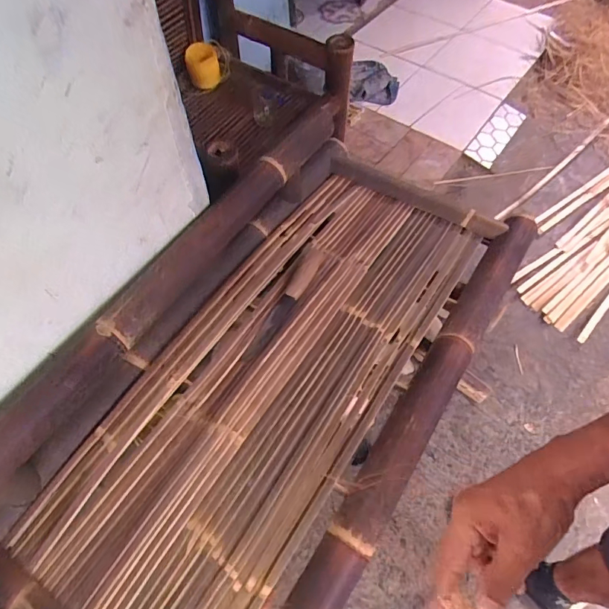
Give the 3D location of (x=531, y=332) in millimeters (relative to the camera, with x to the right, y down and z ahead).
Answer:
(712, 88, 1361)

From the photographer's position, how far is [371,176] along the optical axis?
43.24 inches

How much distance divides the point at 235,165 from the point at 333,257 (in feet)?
1.021

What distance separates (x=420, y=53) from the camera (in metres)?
1.951

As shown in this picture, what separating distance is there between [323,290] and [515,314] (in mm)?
781

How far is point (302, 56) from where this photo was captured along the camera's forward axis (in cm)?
123.8

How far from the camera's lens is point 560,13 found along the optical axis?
2201mm

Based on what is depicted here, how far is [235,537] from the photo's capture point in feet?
2.370

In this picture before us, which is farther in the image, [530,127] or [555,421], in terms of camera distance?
[530,127]

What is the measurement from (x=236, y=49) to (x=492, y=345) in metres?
1.183

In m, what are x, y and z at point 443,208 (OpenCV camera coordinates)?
(0.337, -0.234, 1.053)

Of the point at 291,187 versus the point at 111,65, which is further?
the point at 291,187

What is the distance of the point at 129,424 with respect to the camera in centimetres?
82.2

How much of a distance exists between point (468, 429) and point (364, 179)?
2.395ft

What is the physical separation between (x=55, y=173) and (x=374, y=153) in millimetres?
1296

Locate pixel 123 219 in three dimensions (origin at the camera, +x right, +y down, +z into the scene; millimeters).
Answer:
(-303, -142, 728)

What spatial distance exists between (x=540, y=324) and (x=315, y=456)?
95.8 cm

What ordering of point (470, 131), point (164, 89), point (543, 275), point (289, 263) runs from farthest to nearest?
1. point (470, 131)
2. point (543, 275)
3. point (289, 263)
4. point (164, 89)

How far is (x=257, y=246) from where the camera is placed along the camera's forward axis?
1.007m

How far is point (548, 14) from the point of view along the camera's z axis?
223.1cm

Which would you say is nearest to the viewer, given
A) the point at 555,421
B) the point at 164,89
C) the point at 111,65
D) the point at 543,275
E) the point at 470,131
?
the point at 111,65

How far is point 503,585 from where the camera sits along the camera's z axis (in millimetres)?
329
